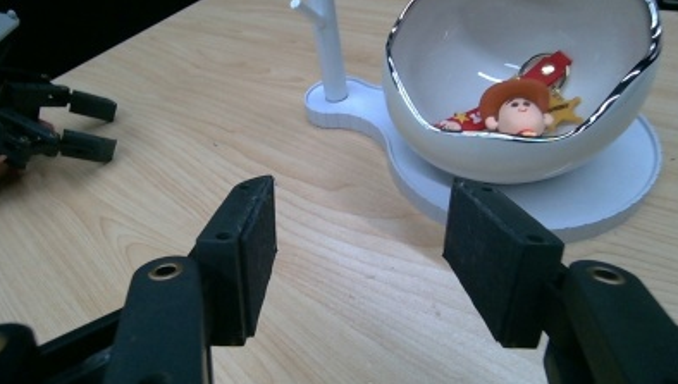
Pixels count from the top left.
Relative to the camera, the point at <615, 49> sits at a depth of 8.3 inches.
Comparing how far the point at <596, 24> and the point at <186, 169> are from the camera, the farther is the point at <186, 169>.
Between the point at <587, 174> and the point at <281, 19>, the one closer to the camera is the point at <587, 174>.
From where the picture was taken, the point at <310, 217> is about 10.0 inches away.
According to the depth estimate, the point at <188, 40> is 19.7 inches from the camera.
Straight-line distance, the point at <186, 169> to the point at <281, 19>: 11.2 inches.
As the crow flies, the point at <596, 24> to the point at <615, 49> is 0.8 inches.
